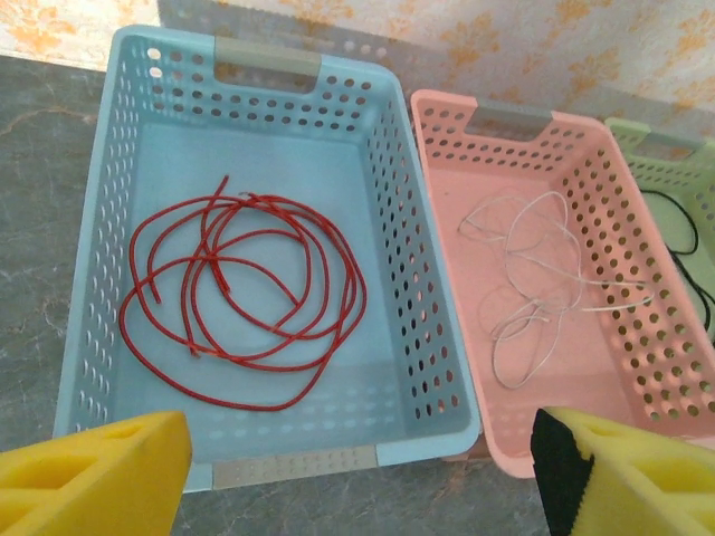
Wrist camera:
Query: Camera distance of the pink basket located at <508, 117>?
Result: approx. 392mm
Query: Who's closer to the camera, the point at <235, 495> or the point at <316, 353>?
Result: the point at <235, 495>
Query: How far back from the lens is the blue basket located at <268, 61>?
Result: approx. 331mm
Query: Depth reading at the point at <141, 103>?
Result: approx. 340mm
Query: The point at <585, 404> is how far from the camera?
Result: approx. 367mm
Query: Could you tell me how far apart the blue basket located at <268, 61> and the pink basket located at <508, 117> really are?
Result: approx. 213mm
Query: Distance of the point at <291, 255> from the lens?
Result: approx. 348mm
